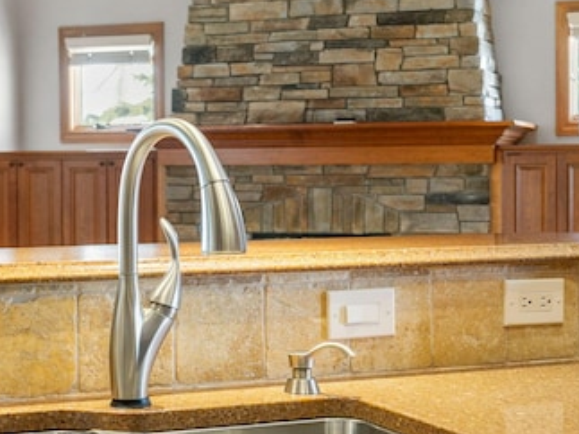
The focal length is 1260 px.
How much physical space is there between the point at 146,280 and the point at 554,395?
2.24 ft

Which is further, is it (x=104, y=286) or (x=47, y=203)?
(x=47, y=203)

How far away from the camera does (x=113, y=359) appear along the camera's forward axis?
1.92 meters

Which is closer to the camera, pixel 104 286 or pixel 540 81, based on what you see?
pixel 104 286

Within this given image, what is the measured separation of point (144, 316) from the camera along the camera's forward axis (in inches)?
75.5

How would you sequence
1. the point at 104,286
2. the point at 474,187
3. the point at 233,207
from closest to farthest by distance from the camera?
1. the point at 233,207
2. the point at 104,286
3. the point at 474,187

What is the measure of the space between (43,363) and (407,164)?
528cm

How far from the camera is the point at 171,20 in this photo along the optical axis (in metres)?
8.13

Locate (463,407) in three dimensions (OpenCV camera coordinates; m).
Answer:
(0.26, 0.29, 1.92)

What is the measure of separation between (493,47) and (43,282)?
588cm

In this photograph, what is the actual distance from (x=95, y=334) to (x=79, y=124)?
650cm

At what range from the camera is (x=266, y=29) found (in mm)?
7456

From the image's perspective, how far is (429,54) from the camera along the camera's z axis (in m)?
7.12

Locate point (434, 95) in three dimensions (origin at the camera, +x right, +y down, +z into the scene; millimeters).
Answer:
(816, -681, 7076)

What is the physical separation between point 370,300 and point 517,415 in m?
0.42

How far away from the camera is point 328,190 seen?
7.32m

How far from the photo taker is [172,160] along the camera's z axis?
7.50m

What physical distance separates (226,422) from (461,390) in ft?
1.31

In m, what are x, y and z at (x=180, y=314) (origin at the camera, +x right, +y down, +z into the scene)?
(-0.18, 0.16, 2.09)

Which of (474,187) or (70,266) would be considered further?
(474,187)

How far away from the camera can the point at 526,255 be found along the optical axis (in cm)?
229

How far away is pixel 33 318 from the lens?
6.56 ft

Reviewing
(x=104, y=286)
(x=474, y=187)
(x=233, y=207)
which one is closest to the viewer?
(x=233, y=207)
